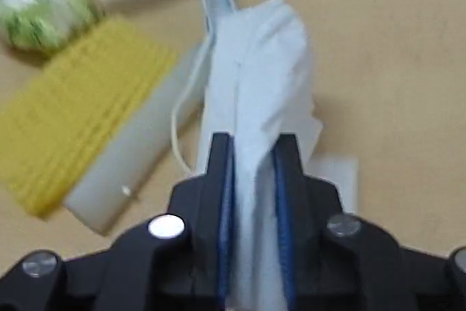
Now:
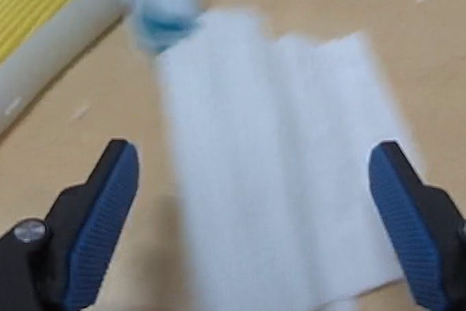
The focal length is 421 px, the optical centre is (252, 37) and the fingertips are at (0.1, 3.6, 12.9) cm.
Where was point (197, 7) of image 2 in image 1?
[304, 75]
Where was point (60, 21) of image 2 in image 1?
[161, 95]
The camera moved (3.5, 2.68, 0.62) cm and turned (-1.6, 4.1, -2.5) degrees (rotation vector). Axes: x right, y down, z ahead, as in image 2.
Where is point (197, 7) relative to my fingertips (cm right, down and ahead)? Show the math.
In image 1: (304, 75)
Lens distortion: small
Corrected for the turn = (304, 75) rotated by (1.6, -4.1, 2.5) degrees = (272, 65)
Disparity in x = 272 - 197 = 75 px
Pixels from centre = 272 - 252 = 20 px
Depth = (focal length * move right - pixels from centre * move ahead) / disparity = (421 * 3.5 - 20 * 0.62) / 75 = (1473.5 - 12.4) / 75 = 1461.1 / 75 = 19.5 cm
Right of the camera = (x - centre x) * depth / focal length = (197 - 252) * 19.5 / 421 = -2.5 cm
Down from the camera = (y - centre y) * depth / focal length = (7 - 37) * 19.5 / 421 = -1.4 cm
Offset = (right, down, depth) - fingertips = (-2.5, -1.4, 19.5) - (0.1, 3.6, 12.9) = (-2.6, -5.0, 6.6) cm
Would closing now pinch that exact spot? no
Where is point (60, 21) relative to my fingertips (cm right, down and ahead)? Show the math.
In image 1: (161, 95)
Lens distortion: too large to triangulate
Estimated depth ~ 18.8 cm
Right of the camera ~ -9.3 cm
Down from the camera ~ -0.8 cm
Offset = (right, down, depth) - fingertips = (-9.3, -0.8, 18.8) - (0.1, 3.6, 12.9) = (-9.4, -4.4, 5.9) cm
Would closing now pinch that exact spot? no
